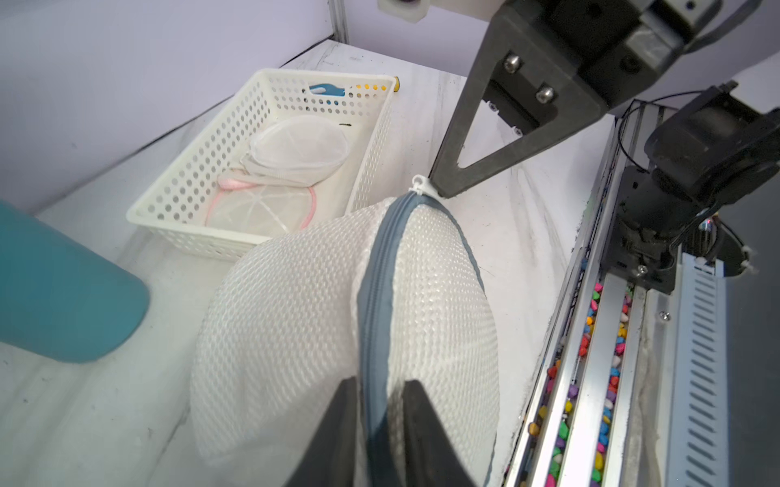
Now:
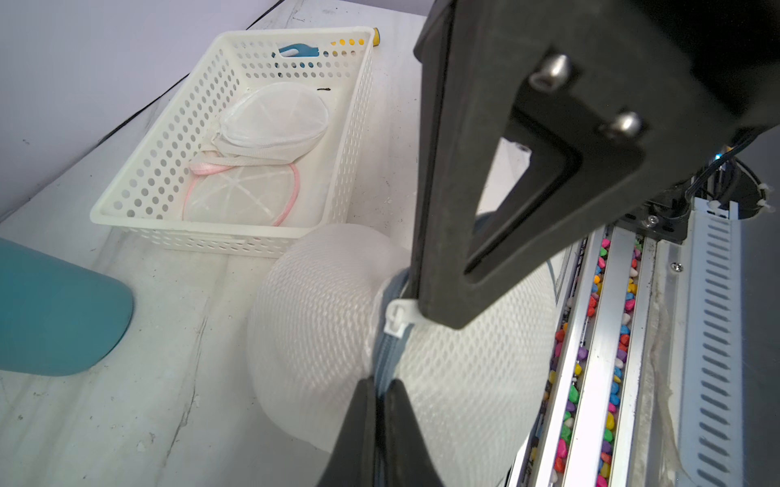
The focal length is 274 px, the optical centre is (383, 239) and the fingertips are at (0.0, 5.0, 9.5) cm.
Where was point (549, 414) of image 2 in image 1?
[538, 448]
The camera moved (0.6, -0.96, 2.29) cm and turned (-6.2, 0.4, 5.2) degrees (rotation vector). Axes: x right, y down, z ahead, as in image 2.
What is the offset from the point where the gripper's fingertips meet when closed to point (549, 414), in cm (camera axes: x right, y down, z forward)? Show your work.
Match in image 1: (538, 448)
Lens distortion: small, but non-square pixels can throw off triangulation
Depth by eye ~ 24.4 cm
Right of the camera ~ 14.8 cm
Down from the camera ~ 14.6 cm
Offset = (right, down, depth) - fingertips = (14.8, 14.6, 24.4) - (0.0, 5.0, 9.5) = (14.8, 9.6, 14.9) cm
Would closing now pinch that exact spot? no
